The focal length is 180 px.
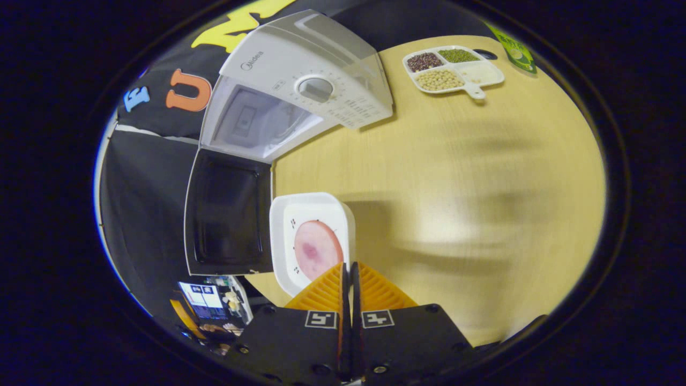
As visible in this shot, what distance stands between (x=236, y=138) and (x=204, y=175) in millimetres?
137

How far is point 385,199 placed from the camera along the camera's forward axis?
233mm

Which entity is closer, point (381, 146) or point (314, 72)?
point (314, 72)

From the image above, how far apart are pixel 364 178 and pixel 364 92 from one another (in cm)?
14.3

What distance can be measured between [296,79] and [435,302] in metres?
0.338

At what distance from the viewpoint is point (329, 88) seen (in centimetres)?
15.6

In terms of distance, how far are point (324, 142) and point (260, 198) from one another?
248 millimetres

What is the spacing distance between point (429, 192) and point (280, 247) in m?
0.229

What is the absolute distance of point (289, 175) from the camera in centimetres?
42.1

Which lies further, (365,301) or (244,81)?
(244,81)

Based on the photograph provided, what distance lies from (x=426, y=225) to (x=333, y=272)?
12.9 centimetres

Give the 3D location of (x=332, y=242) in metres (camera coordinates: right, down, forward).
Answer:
(-0.012, 0.054, 0.171)

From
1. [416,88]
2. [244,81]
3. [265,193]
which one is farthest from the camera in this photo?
[265,193]

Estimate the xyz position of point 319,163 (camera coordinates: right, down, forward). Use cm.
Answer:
(-5.0, -7.6, 34.1)

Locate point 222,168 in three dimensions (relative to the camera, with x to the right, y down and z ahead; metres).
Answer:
(-0.328, -0.085, 0.375)

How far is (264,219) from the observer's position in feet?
1.368

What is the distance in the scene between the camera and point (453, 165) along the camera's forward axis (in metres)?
0.173

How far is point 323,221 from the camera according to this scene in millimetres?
193

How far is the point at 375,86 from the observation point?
7.35 inches

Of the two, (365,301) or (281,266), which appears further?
(281,266)

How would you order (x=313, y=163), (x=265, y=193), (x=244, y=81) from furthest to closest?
1. (x=265, y=193)
2. (x=313, y=163)
3. (x=244, y=81)

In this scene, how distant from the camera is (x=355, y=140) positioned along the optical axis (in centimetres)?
28.5

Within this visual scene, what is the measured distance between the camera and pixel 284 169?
0.441m
